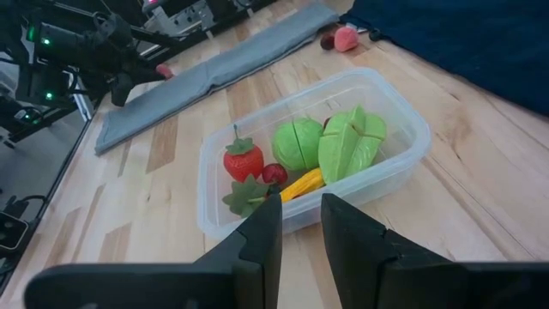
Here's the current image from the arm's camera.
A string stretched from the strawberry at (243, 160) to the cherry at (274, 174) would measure 2.9 centimeters.
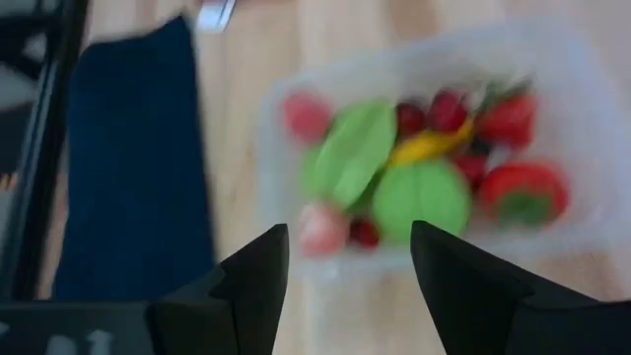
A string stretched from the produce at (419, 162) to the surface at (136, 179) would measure 21.3 centimeters.
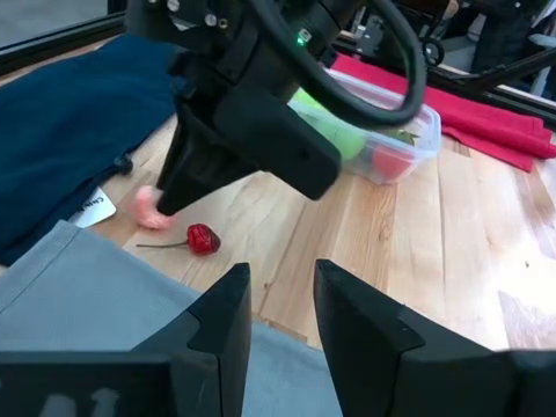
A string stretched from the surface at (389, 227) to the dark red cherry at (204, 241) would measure 16.6 centimeters.
